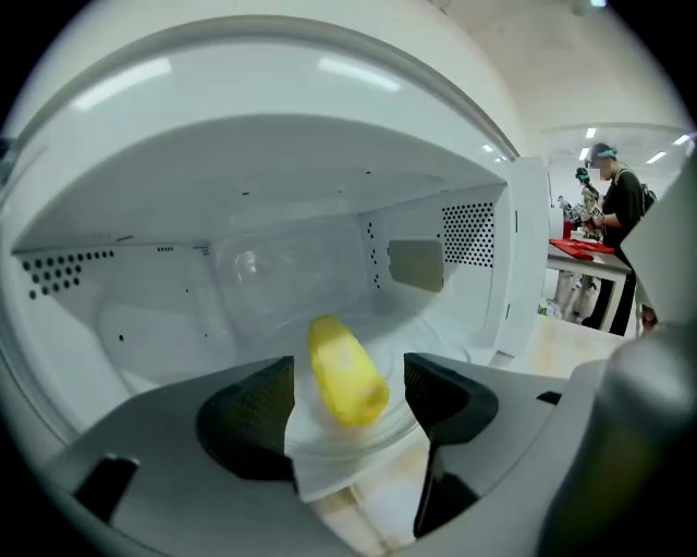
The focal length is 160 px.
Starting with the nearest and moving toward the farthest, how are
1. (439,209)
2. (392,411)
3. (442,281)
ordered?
1. (392,411)
2. (439,209)
3. (442,281)

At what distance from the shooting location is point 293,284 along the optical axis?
0.930 feet

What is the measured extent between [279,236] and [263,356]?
0.633 feet

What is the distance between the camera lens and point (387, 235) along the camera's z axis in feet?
0.916

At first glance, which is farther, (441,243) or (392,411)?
(441,243)

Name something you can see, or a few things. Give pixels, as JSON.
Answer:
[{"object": "glass turntable", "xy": [436, 337]}, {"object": "corn", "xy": [342, 370]}]

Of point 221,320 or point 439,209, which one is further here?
point 221,320

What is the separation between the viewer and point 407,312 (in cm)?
26.0

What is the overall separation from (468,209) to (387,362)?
0.190 metres

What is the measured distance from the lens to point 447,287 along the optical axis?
19.7cm

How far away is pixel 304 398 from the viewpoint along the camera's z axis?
0.137 metres

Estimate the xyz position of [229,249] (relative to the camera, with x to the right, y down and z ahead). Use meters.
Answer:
(-0.191, -0.043, 0.223)

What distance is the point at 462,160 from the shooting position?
6.5cm

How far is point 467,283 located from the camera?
17.0 centimetres

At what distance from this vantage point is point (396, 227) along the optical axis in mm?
252

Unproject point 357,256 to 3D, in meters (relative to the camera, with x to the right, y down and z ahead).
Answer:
(0.015, -0.046, 0.353)

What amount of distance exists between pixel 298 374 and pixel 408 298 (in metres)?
0.202

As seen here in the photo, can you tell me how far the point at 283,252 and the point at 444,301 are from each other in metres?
0.265
